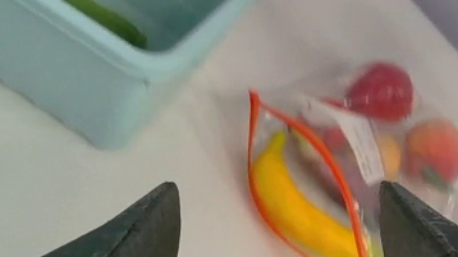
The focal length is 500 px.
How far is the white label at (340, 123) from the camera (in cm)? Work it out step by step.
Actual span ≈ 9.1 cm
Edges: (317, 98), (383, 169)
Span in the image = √((383 - 317)² + (169 - 98)²) = 97 px
Distance = focal length · actual span / span in the image = 500 · 9.1 / 97 = 46.9 cm
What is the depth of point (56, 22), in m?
0.31
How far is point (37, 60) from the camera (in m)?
0.36
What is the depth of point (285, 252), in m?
0.45
